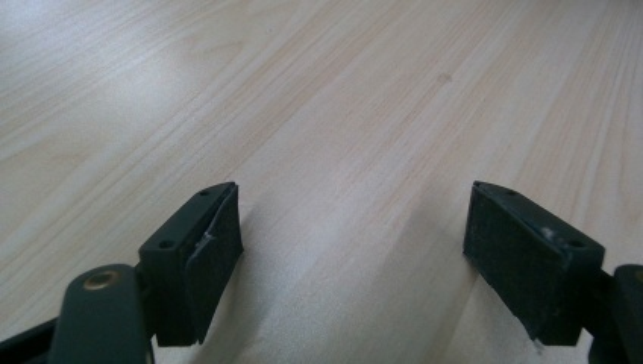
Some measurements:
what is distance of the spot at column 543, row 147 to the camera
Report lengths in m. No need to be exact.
0.13 m
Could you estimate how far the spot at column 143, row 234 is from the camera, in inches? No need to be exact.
4 in
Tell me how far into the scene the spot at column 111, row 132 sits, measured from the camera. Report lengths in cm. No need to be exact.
13 cm
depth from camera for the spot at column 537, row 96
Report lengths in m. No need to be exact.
0.14 m
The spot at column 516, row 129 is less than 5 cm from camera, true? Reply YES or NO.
NO
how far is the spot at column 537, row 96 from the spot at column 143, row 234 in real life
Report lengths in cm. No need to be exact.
16 cm
